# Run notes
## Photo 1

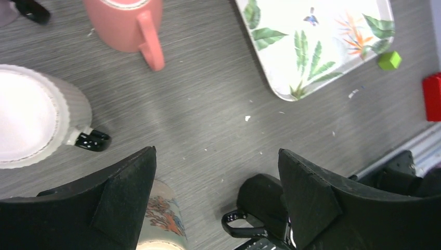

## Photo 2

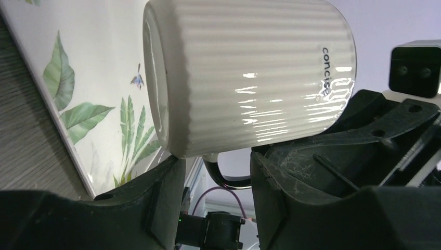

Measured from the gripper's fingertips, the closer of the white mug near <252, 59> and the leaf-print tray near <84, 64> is the white mug.
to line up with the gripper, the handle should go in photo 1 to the right.
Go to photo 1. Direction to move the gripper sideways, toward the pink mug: left.
